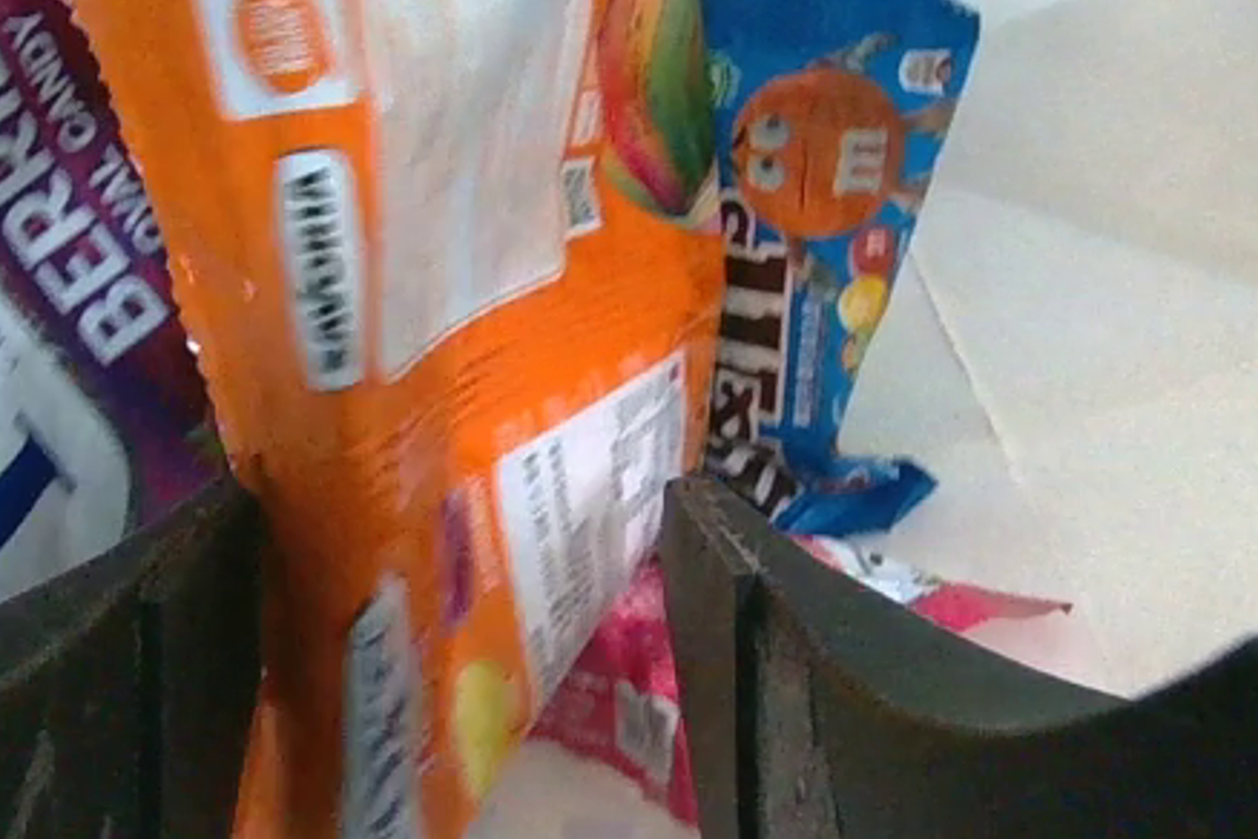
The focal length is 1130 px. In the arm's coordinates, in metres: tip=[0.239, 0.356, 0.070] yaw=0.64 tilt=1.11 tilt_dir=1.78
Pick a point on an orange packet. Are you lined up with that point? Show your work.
Orange packet: pixel (449, 317)
Going straight down, the gripper lands at: (489, 481)
Error right in the image ≈ -0.014 m
Error up in the image ≈ 0.021 m
Image right, in the arm's axes = (cos(yaw), sin(yaw)) = (cos(0.64), sin(0.64)) = (0.802, 0.597)
Image up, in the arm's axes = (-sin(yaw), cos(yaw)) = (-0.597, 0.802)
Move = error right * image right + error up * image up = -0.014 * (0.802, 0.597) + 0.021 * (-0.597, 0.802) = (-0.024, 0.008) m
New position = tip + move = (0.239, 0.356) + (-0.024, 0.008) = (0.215, 0.364) m
Distance to move = sqrt((-0.024)^2 + 0.008^2) = 0.025 m
Lined up (within 0.02 m)? 0.025 >= 0.02, so no
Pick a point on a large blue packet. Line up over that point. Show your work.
Large blue packet: pixel (840, 81)
Going straight down, the gripper lands at: (489, 481)
Error right in the image ≈ 0.076 m
Error up in the image ≈ 0.069 m
Image right, in the arm's axes = (cos(yaw), sin(yaw)) = (cos(0.64), sin(0.64)) = (0.802, 0.597)
Image up, in the arm's axes = (-sin(yaw), cos(yaw)) = (-0.597, 0.802)
Move = error right * image right + error up * image up = 0.076 * (0.802, 0.597) + 0.069 * (-0.597, 0.802) = (0.020, 0.101) m
New position = tip + move = (0.239, 0.356) + (0.020, 0.101) = (0.259, 0.457) m
Distance to move = sqrt(0.020^2 + 0.101^2) = 0.103 m
Lined up before moving (within 0.02 m)? 0.103 >= 0.02, so no
